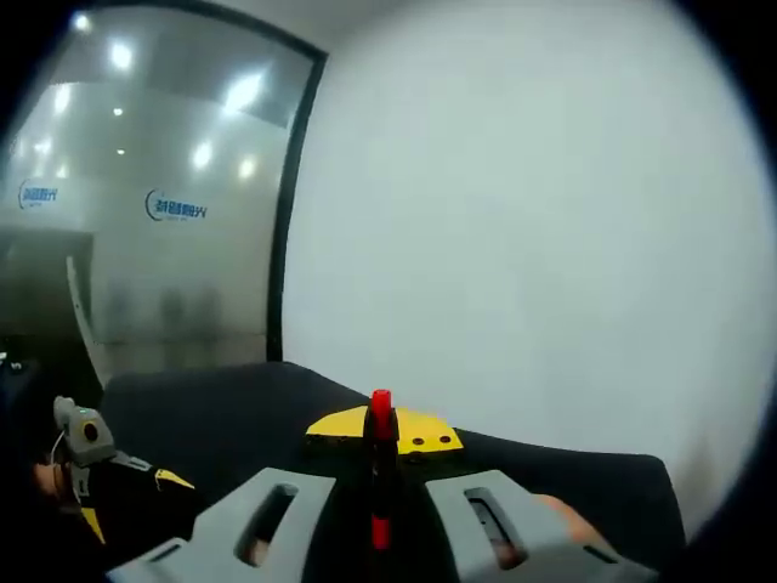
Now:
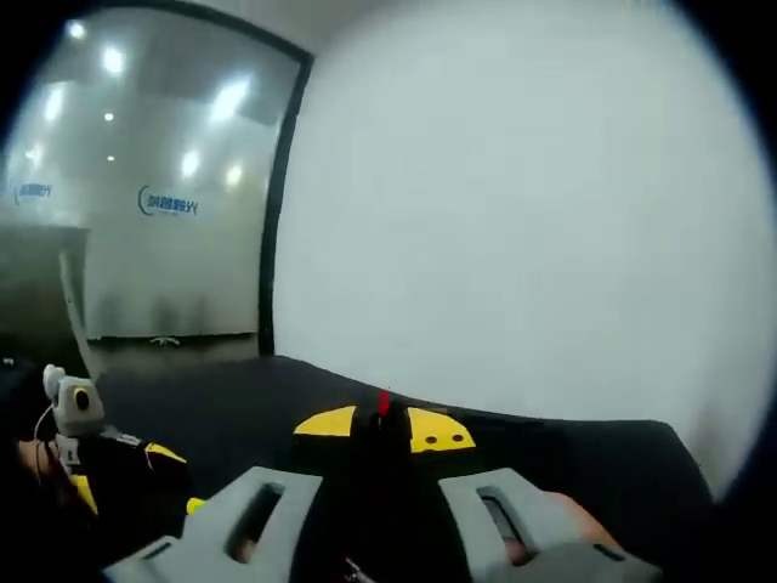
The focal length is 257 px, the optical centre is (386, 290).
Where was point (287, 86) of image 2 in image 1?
[299, 85]
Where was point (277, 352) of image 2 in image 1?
[284, 358]
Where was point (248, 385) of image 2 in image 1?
[255, 393]
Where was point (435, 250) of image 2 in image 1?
[446, 271]
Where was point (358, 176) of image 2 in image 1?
[371, 185]
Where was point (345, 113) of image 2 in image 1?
[358, 116]
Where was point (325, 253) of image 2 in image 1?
[335, 262]
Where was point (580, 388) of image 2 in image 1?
[579, 418]
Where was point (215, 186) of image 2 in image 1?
[225, 189]
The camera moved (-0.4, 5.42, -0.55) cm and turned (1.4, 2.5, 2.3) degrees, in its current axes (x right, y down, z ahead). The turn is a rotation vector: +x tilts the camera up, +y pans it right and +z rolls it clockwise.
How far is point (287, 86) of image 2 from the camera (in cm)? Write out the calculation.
Match in image 1: (299, 85)
Lens distortion: too large to triangulate
Estimated depth: about 89.5 cm
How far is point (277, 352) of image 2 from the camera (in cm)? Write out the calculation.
Match in image 1: (284, 358)
Lens distortion: too large to triangulate
Estimated depth: about 90.4 cm
